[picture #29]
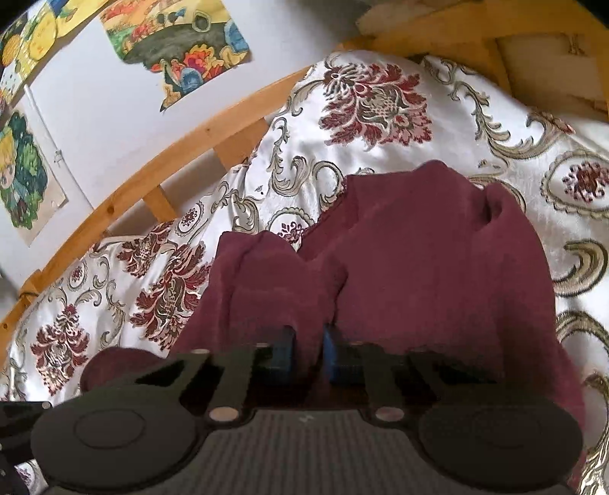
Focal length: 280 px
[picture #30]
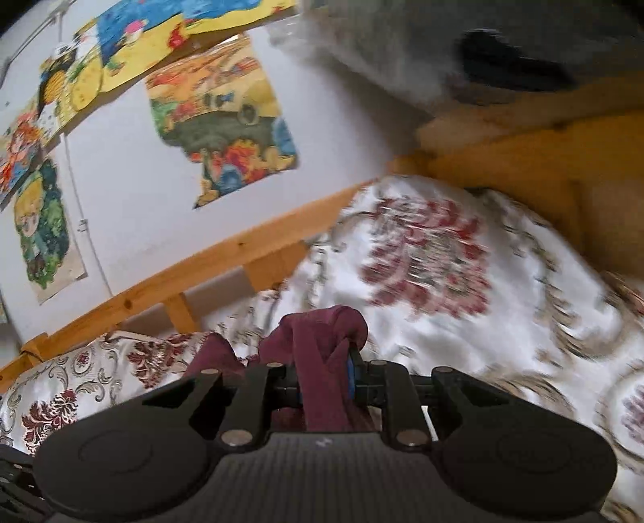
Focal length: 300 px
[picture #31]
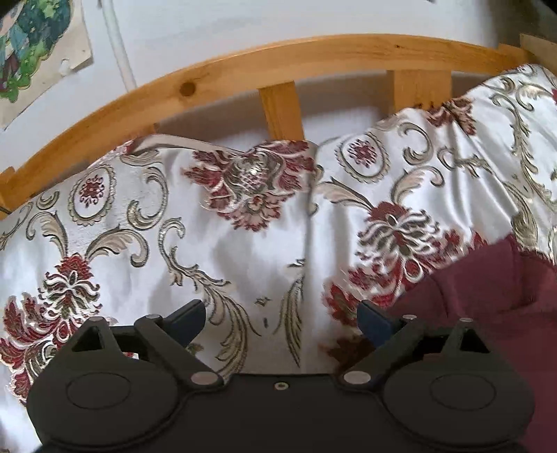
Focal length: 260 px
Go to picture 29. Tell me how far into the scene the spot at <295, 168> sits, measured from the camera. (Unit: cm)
34.1 centimeters
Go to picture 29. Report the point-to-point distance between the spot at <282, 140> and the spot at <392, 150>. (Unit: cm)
18.7 centimeters
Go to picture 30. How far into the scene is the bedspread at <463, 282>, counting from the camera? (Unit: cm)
27.8 centimeters
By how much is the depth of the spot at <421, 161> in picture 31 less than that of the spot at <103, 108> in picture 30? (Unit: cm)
22.5 centimeters
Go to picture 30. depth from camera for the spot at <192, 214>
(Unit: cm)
57.1 centimeters
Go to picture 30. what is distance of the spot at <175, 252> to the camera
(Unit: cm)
58.3 centimeters
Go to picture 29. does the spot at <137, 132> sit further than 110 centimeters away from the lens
No
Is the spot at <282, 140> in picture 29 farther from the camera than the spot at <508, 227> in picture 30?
Yes
